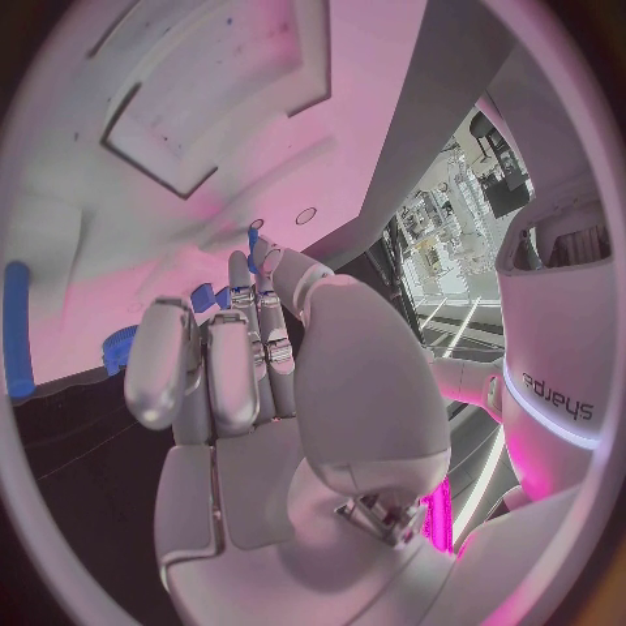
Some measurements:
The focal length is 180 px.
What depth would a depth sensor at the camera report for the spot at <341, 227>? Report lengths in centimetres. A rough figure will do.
25 centimeters.
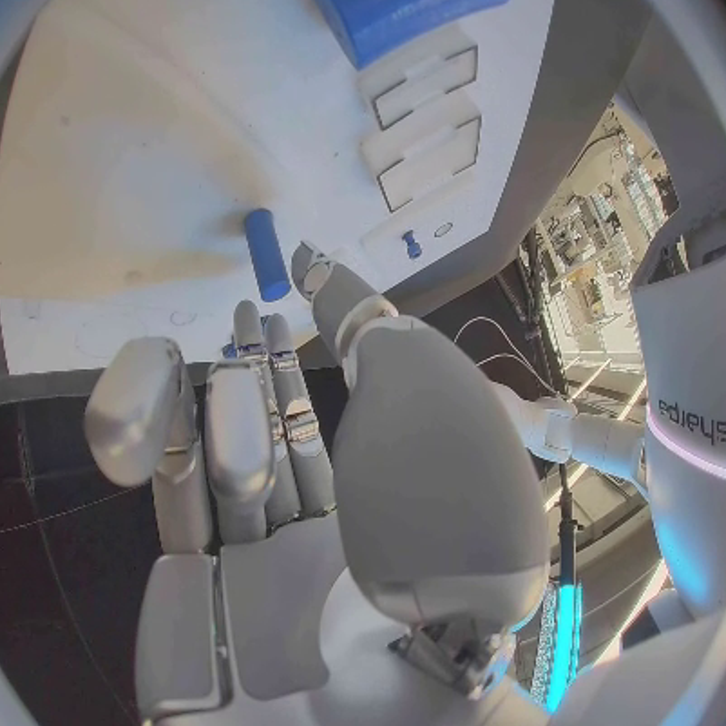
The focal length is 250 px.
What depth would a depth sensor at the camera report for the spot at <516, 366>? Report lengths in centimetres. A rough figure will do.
68 centimeters.
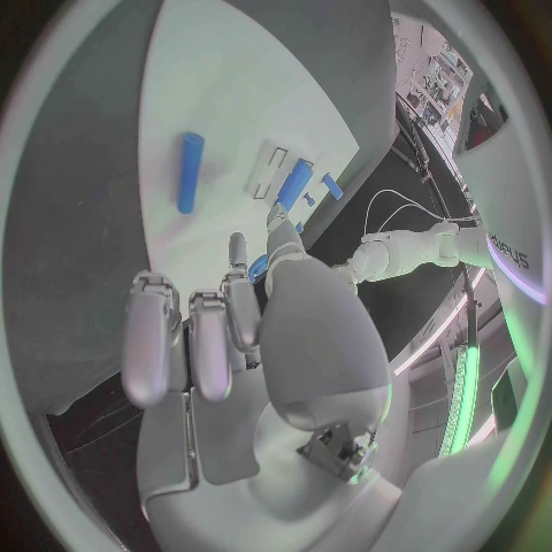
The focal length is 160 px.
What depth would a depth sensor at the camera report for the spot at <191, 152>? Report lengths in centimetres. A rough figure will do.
8 centimeters.
